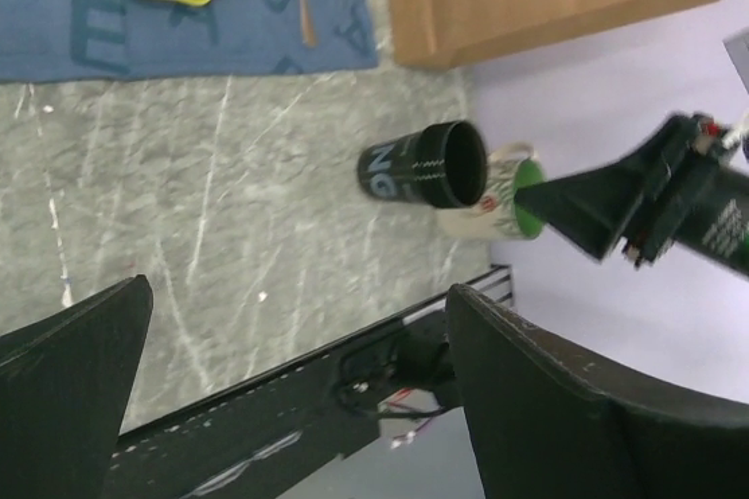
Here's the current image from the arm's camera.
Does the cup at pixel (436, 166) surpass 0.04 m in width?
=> yep
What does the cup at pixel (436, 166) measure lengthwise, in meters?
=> That's around 0.138 m.
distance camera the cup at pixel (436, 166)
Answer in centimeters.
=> Roughly 50.4 cm from the viewpoint.
